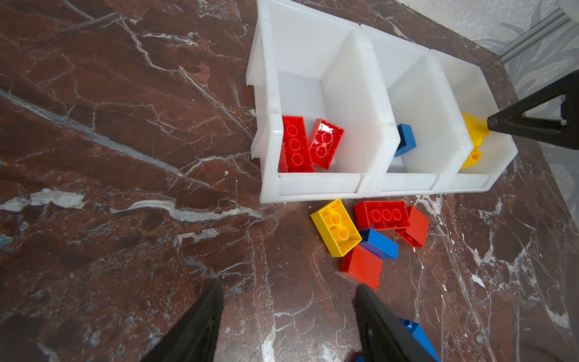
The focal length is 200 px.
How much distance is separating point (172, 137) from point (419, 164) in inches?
12.18

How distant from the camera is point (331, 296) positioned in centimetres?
21.1

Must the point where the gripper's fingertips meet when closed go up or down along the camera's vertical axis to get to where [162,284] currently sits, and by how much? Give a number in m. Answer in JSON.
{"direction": "down", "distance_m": 0.028}

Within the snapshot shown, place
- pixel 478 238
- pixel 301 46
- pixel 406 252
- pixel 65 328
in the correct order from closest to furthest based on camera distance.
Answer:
pixel 65 328
pixel 301 46
pixel 406 252
pixel 478 238

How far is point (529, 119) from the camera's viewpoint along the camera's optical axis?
0.242 metres

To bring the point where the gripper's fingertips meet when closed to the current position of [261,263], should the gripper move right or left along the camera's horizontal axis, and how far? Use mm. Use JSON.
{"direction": "left", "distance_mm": 25}

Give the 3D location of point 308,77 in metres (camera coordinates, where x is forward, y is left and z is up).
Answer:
(0.286, -0.028, 0.134)

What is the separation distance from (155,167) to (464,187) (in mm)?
391

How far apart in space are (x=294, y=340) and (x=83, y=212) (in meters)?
0.204

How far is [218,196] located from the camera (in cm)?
20.0

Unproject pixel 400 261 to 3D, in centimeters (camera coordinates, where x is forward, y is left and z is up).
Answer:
(25.4, -13.9, -9.5)

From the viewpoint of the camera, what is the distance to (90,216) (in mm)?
161

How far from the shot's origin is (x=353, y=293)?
220 mm

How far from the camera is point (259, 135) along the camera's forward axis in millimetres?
199

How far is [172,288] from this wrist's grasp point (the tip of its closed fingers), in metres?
0.122

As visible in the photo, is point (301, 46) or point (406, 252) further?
point (406, 252)

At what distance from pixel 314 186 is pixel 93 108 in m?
0.212

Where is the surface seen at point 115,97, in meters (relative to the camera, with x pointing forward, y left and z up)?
(0.193, 0.165, 0.073)

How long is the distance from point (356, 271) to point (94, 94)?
0.982 ft

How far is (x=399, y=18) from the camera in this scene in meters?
0.451

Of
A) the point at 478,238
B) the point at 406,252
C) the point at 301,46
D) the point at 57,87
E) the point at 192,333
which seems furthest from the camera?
the point at 478,238

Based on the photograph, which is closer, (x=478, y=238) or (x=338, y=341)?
(x=338, y=341)

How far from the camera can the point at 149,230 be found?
0.564 feet

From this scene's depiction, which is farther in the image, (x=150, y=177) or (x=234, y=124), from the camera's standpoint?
(x=234, y=124)

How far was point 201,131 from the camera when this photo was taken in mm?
214

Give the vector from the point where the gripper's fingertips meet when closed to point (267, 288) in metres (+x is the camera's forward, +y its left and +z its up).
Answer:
(0.097, 0.020, -0.044)

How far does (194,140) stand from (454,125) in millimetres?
301
